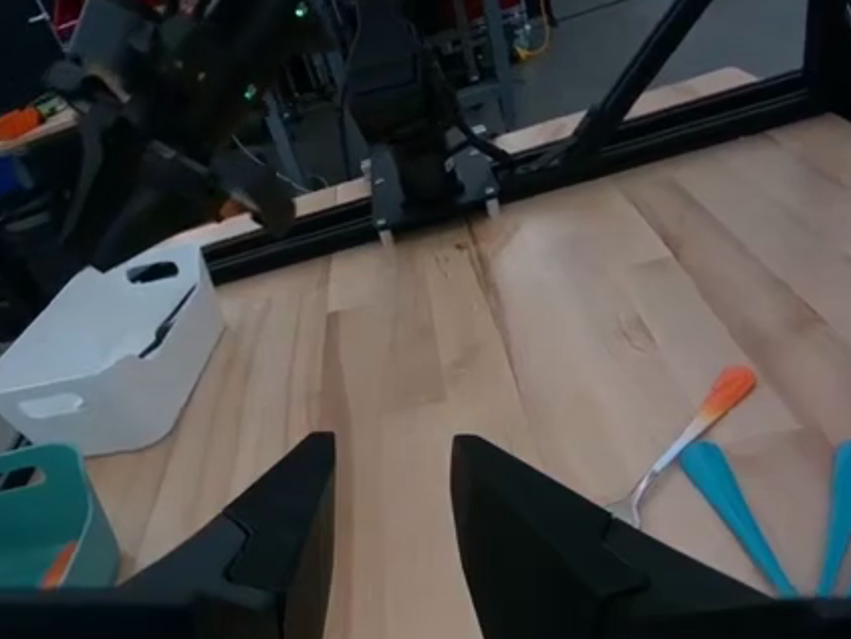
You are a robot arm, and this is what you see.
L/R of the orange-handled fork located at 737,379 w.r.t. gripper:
right
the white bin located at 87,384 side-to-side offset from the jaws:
19.2 centimetres to the left
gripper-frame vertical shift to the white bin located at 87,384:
11.9 centimetres down
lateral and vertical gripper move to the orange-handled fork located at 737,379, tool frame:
21.3 centimetres to the right; 8.4 centimetres down
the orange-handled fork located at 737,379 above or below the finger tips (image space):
above
